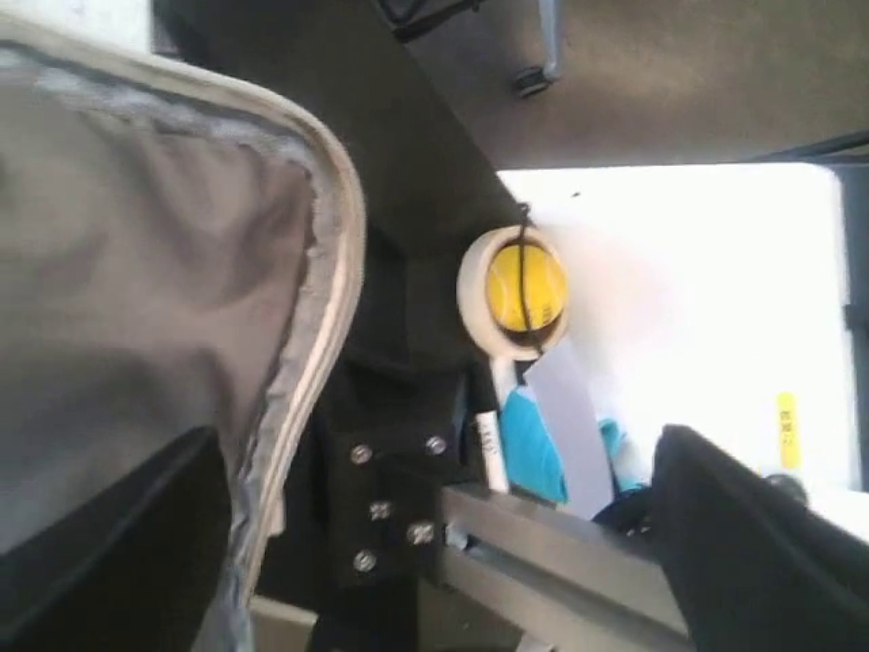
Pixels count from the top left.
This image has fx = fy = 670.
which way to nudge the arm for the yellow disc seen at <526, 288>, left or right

right

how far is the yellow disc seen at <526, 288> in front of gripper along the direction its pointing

331 mm

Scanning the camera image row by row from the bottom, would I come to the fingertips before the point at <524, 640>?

no

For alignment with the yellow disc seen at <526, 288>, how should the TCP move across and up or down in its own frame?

right by 63 mm, down by 85 mm

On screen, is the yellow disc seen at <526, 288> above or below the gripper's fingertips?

above

